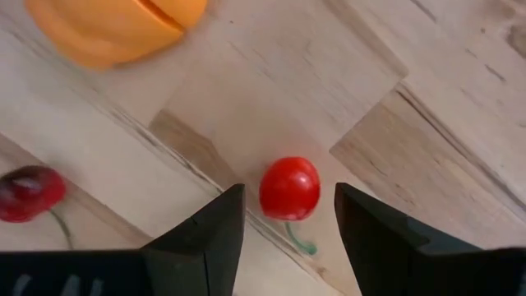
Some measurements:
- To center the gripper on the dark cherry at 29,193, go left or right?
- Left, no doubt.
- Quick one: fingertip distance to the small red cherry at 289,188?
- Roughly 1.1 cm.
